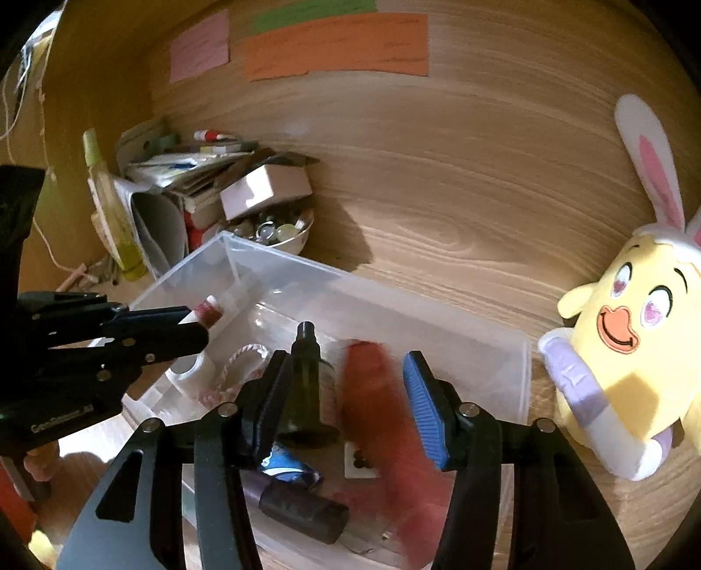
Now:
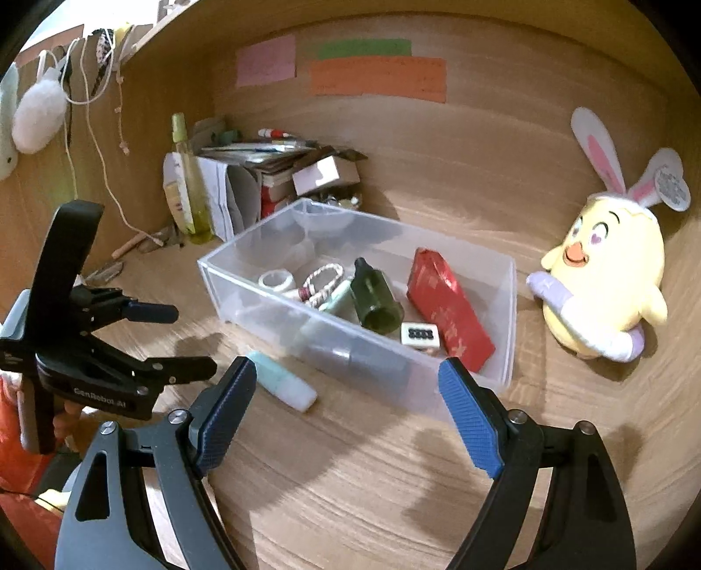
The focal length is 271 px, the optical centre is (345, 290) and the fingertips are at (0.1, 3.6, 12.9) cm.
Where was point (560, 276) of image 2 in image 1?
[590, 357]
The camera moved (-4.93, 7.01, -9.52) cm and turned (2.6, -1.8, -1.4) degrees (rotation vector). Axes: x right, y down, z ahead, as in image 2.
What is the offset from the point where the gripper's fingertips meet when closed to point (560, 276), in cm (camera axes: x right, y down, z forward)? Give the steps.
In image 1: (590, 357)
Lens distortion: too large to triangulate
Depth by eye ≈ 21.4 cm
Right of the camera ≈ 22.1 cm
Down from the camera ≈ -1.5 cm
Offset = (right, down, depth) - fingertips = (22.1, -1.5, 21.4) - (0.1, 3.6, 12.9) = (22.0, -5.1, 8.5) cm
Between the fingers? no
